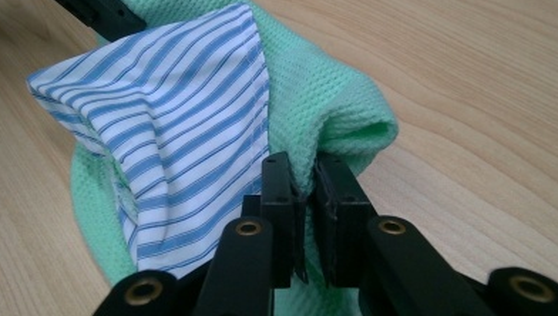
Q: Could you tell me how far apart the striped cloth @ (178, 128) and the green cloth @ (336, 107) really are (inches)? Number only.
A: 2.7
Q: What is the depth value of pixel (219, 190) (inches)? Number only.
A: 4.5
Q: quick check: the striped cloth @ (178, 128) or the green cloth @ (336, 107) closer to cam?
A: green cloth
